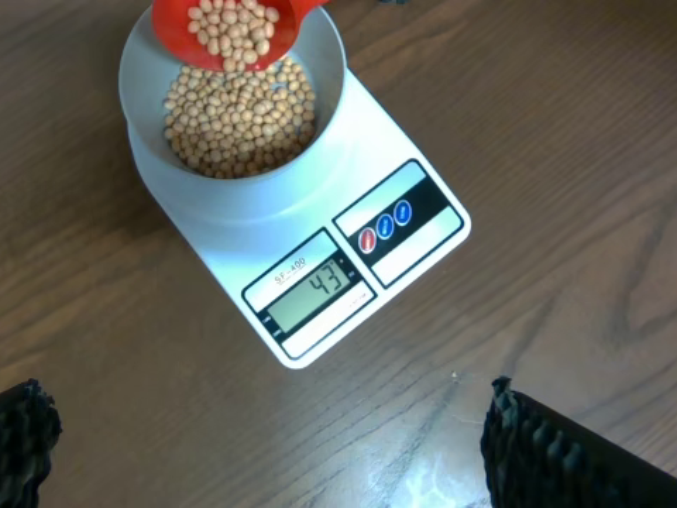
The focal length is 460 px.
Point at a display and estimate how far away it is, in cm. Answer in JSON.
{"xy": [327, 281], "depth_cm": 28.6}
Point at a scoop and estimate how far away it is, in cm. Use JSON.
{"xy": [177, 40], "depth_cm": 21.3}
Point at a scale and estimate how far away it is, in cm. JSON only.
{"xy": [315, 234], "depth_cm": 28.7}
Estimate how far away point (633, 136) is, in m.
0.310
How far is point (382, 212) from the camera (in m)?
0.289
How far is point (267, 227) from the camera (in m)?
0.285
